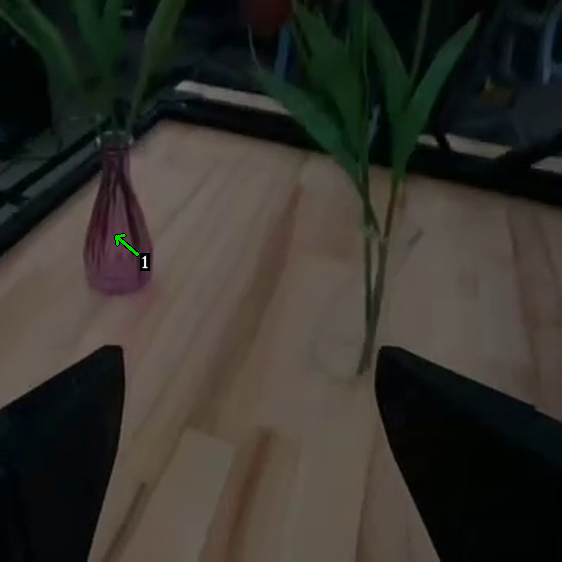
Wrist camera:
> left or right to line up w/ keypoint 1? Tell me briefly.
Relative to the end effector, keypoint 1 falls on the left.
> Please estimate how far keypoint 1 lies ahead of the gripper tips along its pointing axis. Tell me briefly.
To be level with keypoint 1, the gripper must still advance 365mm.
